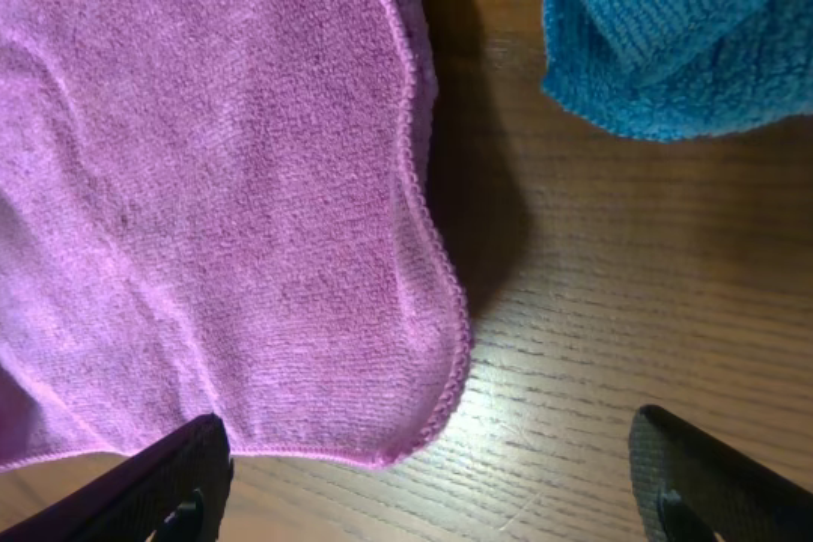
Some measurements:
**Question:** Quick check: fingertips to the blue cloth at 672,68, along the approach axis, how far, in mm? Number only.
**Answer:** 29

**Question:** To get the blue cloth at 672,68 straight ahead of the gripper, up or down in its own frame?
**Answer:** up

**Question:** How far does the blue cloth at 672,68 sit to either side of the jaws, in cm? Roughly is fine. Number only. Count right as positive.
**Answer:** +5

